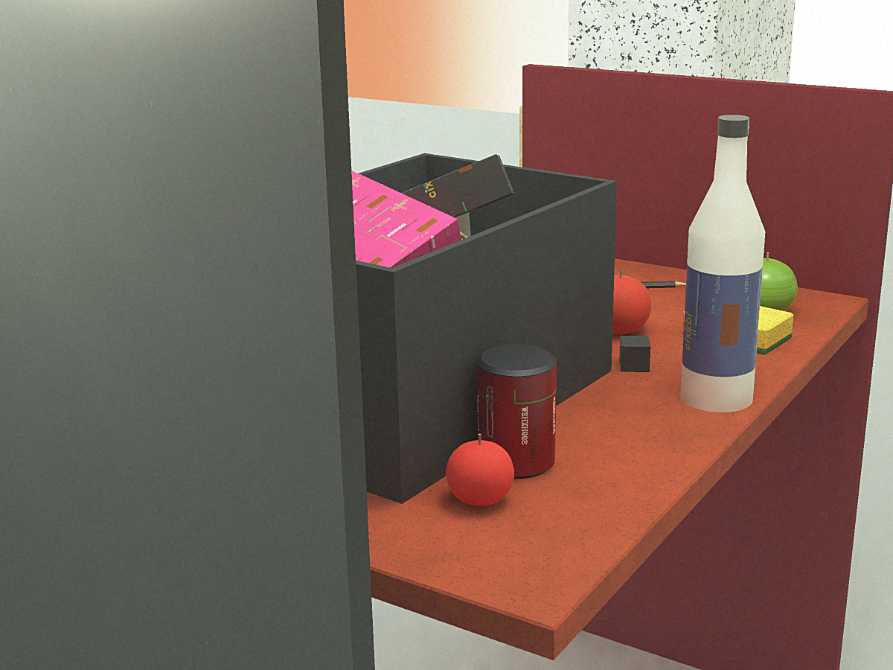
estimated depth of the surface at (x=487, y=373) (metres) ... 1.1
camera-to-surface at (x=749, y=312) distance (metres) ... 1.3
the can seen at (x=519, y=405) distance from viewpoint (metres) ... 1.1
